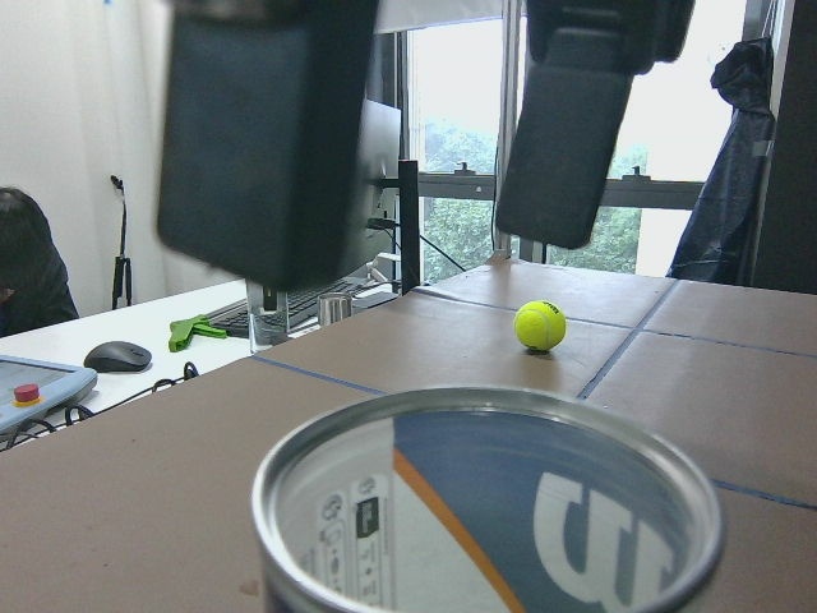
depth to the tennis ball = 30 in
